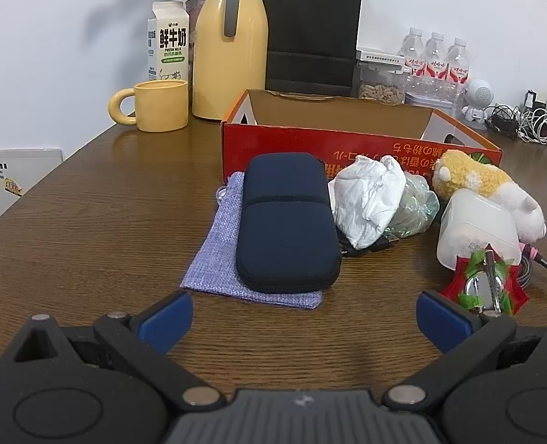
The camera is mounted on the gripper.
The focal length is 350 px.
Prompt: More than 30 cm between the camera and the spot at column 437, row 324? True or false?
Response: false

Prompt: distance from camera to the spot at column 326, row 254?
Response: 24.0 cm

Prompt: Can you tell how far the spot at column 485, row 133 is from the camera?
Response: 75.9 cm

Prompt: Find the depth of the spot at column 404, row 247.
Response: 29.8 cm

